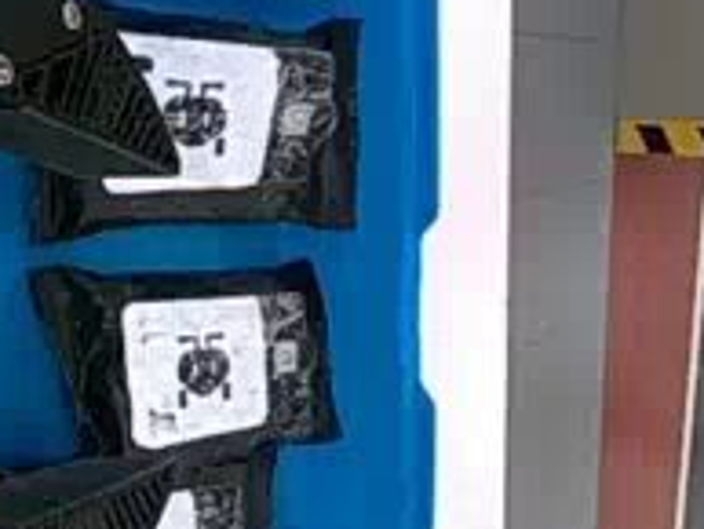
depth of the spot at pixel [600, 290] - 2.39 m
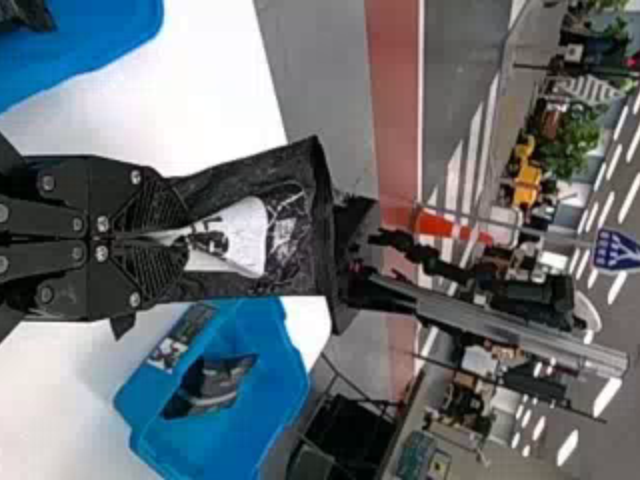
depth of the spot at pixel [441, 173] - 4.71 m
